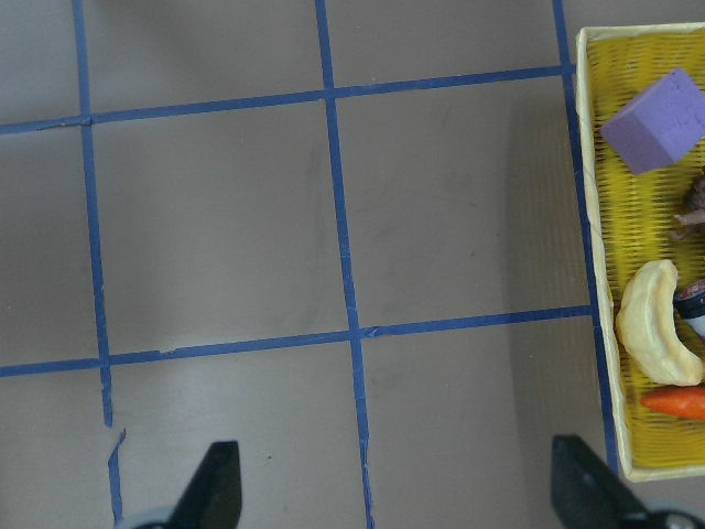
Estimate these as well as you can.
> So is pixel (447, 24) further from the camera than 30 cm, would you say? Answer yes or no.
Yes
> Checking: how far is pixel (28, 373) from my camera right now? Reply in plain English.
From the lens, pixel (28, 373) is about 49.5 cm away.
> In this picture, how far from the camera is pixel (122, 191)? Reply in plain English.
From the viewpoint of this photo, pixel (122, 191) is 50.0 cm away.
